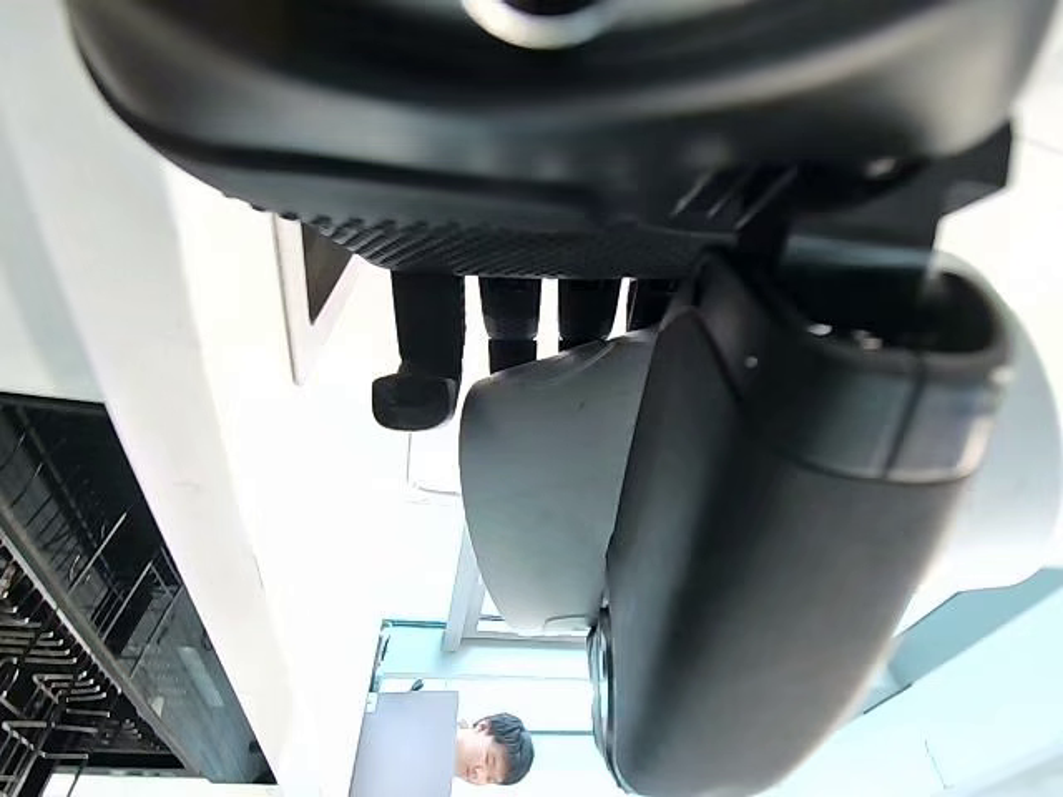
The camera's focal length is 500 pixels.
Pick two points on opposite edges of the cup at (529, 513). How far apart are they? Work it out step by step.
Real span ~ 6.7 cm
Opposite edges: (506, 620), (564, 353)
Apparent span = sqrt((564 - 506)**2 + (620 - 353)**2) = 273 px
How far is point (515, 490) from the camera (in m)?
0.107
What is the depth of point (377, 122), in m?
0.042
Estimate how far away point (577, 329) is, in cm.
14.1
